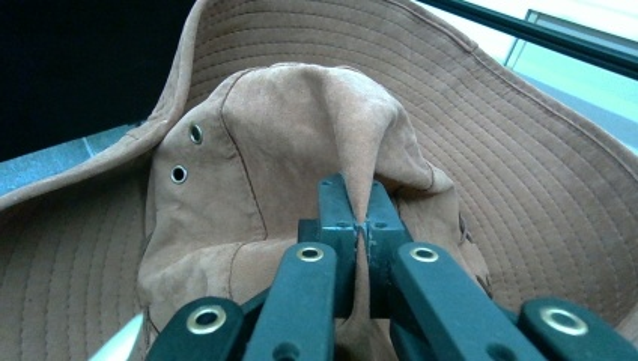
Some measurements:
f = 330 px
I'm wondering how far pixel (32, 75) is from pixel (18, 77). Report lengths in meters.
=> 0.034m
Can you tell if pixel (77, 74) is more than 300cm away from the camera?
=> no
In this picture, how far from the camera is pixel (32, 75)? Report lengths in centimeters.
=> 107.9cm
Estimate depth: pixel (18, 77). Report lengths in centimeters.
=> 105.8cm
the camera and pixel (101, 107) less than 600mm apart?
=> no
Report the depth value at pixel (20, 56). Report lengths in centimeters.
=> 102.4cm
